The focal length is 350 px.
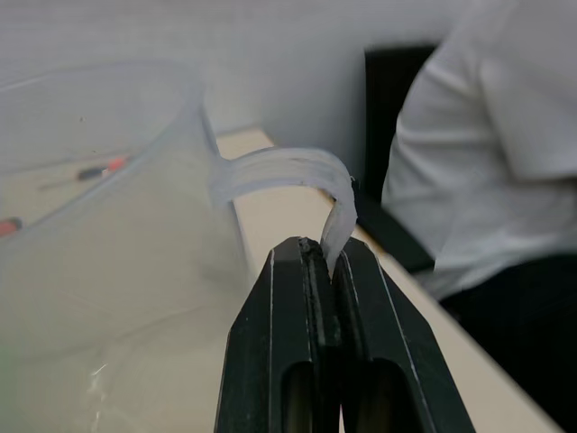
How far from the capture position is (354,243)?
0.258 feet

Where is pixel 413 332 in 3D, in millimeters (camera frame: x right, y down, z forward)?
(22, 21, 61)

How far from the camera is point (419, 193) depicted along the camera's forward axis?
581 millimetres

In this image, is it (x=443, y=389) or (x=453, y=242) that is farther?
(x=453, y=242)

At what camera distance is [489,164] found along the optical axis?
0.498 m

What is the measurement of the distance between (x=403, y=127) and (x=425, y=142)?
7.0 cm

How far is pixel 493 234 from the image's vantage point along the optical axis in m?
0.515

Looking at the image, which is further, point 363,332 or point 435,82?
point 435,82

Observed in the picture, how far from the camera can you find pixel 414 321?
0.063 m

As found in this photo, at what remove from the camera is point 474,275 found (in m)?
0.522

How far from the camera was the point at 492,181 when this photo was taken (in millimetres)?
499

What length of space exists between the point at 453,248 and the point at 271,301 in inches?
21.32

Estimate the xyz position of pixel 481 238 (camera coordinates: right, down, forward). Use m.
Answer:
(0.287, 0.037, 0.521)

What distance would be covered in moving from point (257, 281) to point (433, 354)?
34 millimetres

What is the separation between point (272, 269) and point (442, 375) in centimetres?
3.5

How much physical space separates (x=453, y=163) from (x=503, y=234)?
0.415ft

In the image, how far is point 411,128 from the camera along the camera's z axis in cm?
59.3

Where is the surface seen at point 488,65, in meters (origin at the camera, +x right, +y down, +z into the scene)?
(0.254, -0.189, 0.445)

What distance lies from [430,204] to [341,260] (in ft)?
1.777

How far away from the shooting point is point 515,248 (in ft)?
1.662

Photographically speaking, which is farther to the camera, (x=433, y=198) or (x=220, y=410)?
(x=433, y=198)
